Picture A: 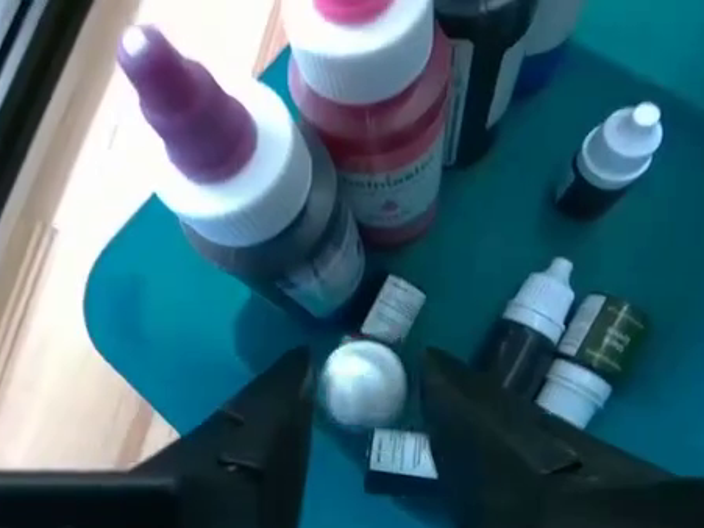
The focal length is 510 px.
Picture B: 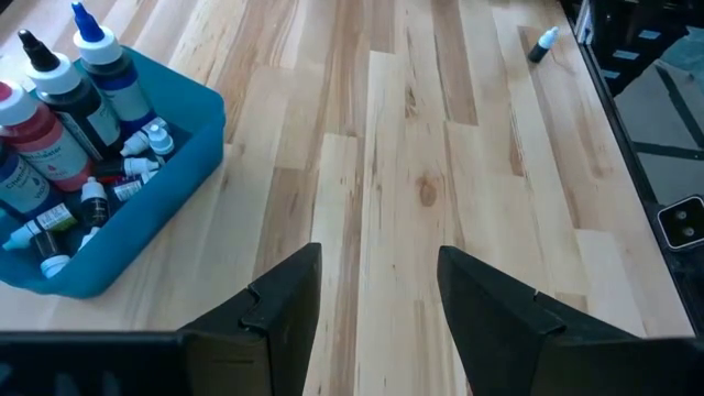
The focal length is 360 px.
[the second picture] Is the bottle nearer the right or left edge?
Left
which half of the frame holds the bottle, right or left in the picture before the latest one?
Right
